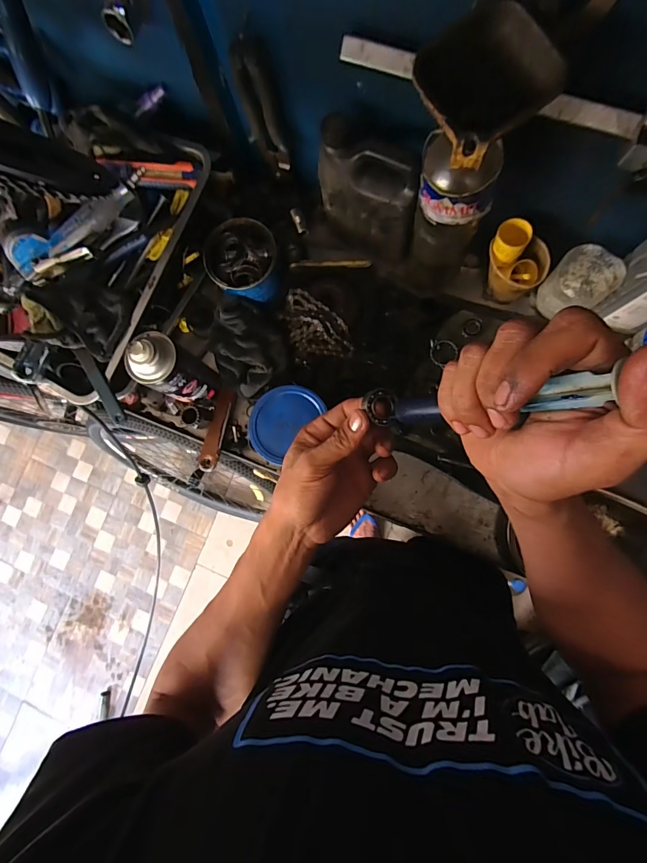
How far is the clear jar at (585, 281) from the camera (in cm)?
52.4
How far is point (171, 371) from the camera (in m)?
0.476
